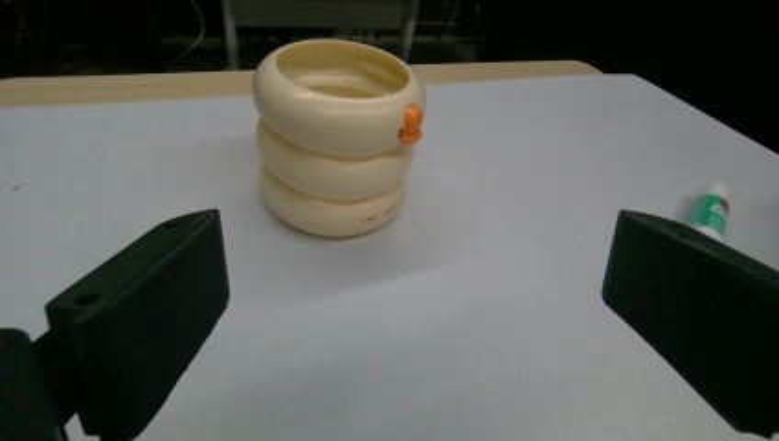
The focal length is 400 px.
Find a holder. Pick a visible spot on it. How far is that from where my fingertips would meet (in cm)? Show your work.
Where the fingertips would meet: pixel (425, 227), depth ≈ 11.2 cm
Holder: pixel (337, 138), depth ≈ 21.1 cm
Forward = object depth - fingertip depth = 21.1 - 11.2 = 9.9 cm
Right of the fingertips ≈ -3.8 cm
Down from the fingertips ≈ -4.5 cm
Total distance = sqrt(forward^2 + right^2 + down^2) = sqrt(9.9^2 + (-3.8)^2 + (-4.5)^2) = 11.5 cm
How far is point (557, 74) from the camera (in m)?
0.613
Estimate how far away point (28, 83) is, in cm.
37.7
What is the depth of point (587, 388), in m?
0.219
